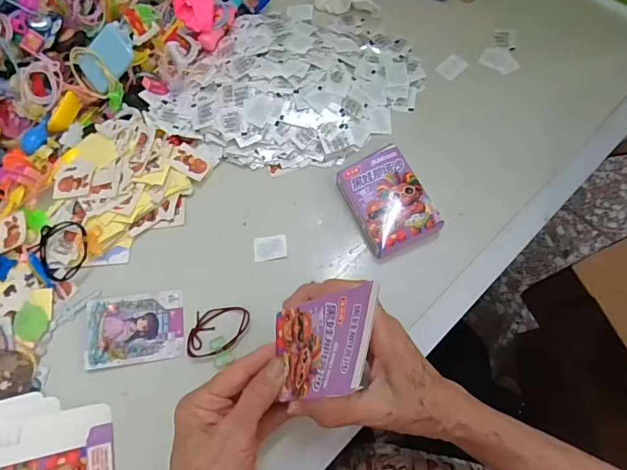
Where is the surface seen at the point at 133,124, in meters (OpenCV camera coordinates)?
(-0.186, -0.115, 0.427)

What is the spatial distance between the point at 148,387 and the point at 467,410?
0.264 m

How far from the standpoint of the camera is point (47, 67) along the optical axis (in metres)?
0.445

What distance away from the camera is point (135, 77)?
0.460 m

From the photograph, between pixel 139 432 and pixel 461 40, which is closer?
pixel 139 432

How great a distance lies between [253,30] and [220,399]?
0.384 metres

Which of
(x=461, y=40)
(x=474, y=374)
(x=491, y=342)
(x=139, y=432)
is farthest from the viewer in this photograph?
(x=491, y=342)

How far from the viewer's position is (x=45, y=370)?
1.217 feet

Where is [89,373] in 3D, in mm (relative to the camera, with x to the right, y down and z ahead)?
(-199, 123, 366)

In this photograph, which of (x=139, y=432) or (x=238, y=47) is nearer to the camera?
(x=139, y=432)

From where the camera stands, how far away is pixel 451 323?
367 millimetres

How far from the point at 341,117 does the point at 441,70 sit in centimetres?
13.0

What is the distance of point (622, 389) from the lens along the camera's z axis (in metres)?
0.559

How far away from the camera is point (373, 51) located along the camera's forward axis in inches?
18.37

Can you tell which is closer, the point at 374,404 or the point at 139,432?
the point at 374,404

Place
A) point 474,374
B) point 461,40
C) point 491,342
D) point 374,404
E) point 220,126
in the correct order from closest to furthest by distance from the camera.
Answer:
point 374,404
point 220,126
point 461,40
point 474,374
point 491,342

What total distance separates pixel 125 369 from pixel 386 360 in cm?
23.6

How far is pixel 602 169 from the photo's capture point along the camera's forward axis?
1.072m

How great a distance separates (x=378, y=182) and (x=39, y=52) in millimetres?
399

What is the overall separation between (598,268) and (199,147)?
0.391 meters

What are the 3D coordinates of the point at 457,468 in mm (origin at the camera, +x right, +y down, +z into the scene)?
(132, 214, 378)

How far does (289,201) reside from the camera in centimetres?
41.6

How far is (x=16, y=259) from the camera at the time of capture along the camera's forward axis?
39.9 cm
